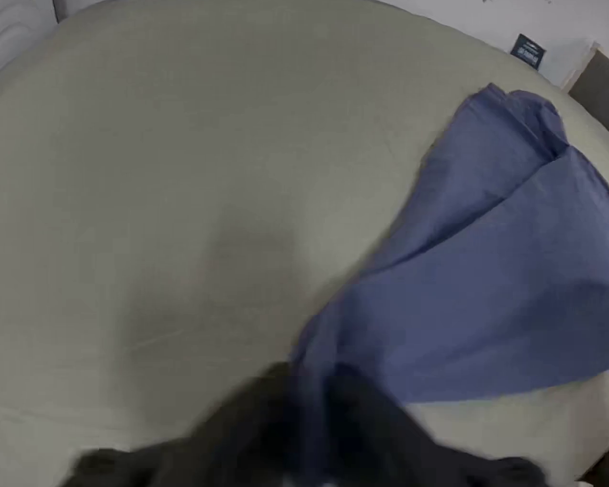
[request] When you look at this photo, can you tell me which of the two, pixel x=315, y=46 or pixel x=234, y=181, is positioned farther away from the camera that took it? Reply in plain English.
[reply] Pixel x=315, y=46 sits farther back.
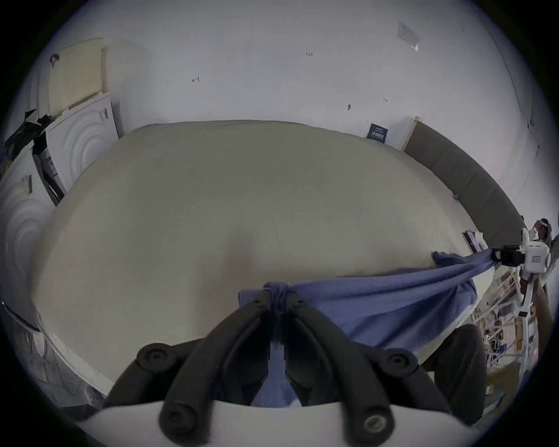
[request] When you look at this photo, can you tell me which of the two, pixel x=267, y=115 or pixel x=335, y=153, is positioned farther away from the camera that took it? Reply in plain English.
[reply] Pixel x=267, y=115 sits farther back.
